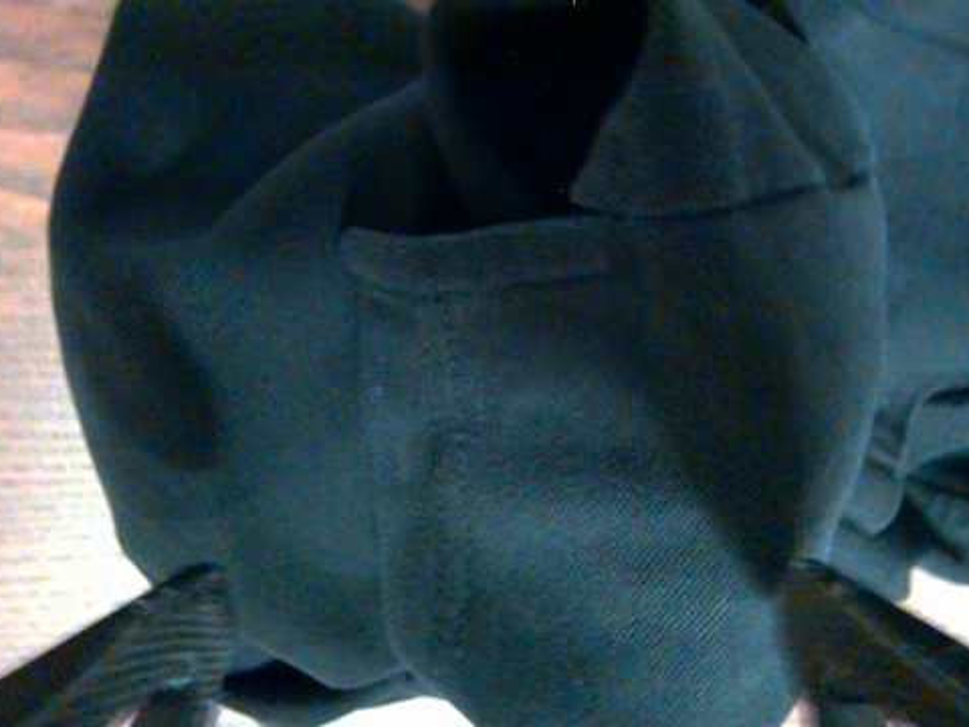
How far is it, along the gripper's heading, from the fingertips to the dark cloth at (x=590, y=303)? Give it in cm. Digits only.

1.9

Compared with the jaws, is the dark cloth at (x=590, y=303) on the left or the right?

right

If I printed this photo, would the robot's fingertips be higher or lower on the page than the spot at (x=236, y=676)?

higher

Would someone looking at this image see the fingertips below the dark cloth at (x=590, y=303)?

yes

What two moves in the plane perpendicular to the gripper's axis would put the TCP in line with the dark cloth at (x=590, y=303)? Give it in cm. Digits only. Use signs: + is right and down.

1.3, -3.8

